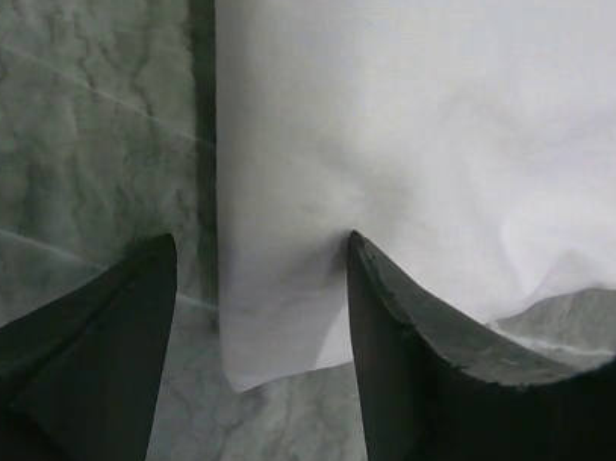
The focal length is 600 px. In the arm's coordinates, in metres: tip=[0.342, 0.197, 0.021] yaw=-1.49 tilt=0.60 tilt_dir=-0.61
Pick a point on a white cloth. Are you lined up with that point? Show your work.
White cloth: pixel (485, 26)
Spot straight below the gripper: (258, 247)
Gap right in the image ≈ 0.061 m
Gap up in the image ≈ 0.050 m
Image right, in the arm's axes = (cos(yaw), sin(yaw)) = (cos(-1.49), sin(-1.49)) = (0.081, -0.997)
Image up, in the arm's axes = (-sin(yaw), cos(yaw)) = (0.997, 0.081)
Move = gap right × image right + gap up × image up = 0.061 × (0.081, -0.997) + 0.050 × (0.997, 0.081) = (0.055, -0.057) m
Target = tip + move = (0.342, 0.197) + (0.055, -0.057) = (0.397, 0.140) m
Length of the move = √(0.055² + (-0.057)²) = 0.079 m
Lined up (within 0.02 m)? 0.079 ≥ 0.02, so no
